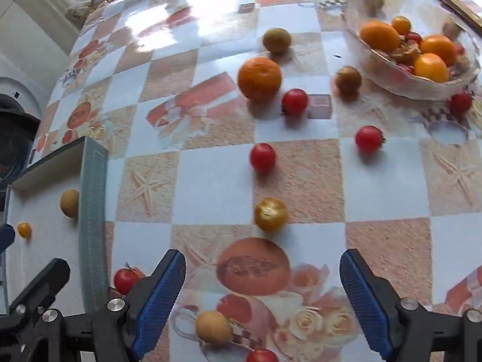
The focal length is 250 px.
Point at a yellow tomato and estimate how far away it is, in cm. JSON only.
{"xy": [270, 213], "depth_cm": 15.7}
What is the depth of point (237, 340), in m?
0.156
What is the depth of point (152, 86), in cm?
24.2
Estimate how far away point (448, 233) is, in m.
0.145
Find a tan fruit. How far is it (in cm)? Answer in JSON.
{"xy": [213, 328], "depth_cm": 14.3}
